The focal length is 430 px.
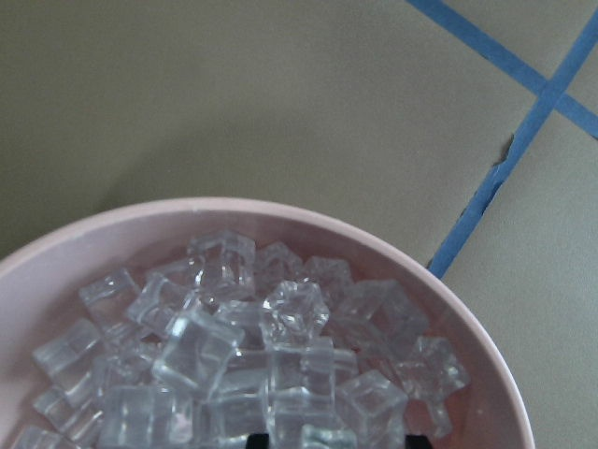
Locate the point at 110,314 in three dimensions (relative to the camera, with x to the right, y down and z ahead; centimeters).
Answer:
(-7.7, 3.7, 17.5)

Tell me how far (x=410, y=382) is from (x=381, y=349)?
0.02 metres

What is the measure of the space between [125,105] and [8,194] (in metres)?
0.07

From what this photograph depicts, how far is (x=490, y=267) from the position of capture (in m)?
0.23

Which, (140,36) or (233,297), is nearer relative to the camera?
(233,297)

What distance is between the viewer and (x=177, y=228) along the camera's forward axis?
15.0 centimetres

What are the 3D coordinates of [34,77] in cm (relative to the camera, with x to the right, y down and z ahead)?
(-12.8, -7.0, 20.7)

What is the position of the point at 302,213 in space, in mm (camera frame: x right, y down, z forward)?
(1, -3, 121)

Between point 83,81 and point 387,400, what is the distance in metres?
0.20

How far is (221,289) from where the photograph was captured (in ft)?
0.56

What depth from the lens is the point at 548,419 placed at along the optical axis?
0.24 meters

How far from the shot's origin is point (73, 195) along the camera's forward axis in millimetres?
213

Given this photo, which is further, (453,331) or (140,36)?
(140,36)

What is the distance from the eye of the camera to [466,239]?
9.05 inches

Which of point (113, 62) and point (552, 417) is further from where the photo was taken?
point (552, 417)

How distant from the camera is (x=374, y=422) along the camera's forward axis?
0.16 metres

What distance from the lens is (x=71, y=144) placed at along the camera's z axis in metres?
0.21

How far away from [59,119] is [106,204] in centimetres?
4.6

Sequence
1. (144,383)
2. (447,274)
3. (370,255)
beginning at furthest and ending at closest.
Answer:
(447,274) > (144,383) > (370,255)

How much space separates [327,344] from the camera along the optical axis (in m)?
0.16

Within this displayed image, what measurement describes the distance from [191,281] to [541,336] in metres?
0.19

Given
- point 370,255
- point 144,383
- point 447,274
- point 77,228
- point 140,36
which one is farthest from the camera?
point 447,274

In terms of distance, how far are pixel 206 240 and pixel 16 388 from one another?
0.10 meters
